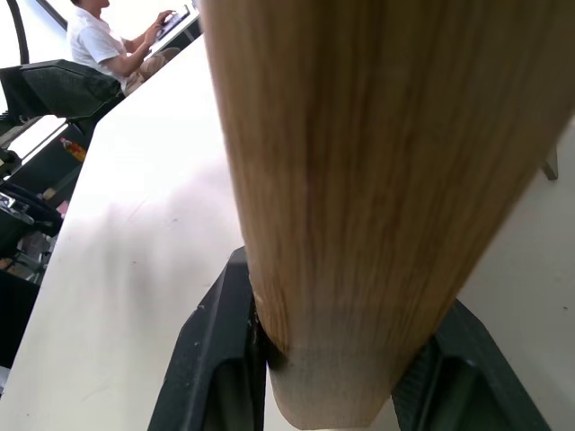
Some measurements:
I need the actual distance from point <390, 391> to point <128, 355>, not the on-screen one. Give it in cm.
About 15.1cm.
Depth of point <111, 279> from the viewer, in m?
About 0.237m.
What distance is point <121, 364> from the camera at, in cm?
About 17.7cm.
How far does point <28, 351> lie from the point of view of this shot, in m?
About 0.246m.
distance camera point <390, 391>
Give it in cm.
About 7.1cm.
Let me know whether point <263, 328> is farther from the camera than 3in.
No.
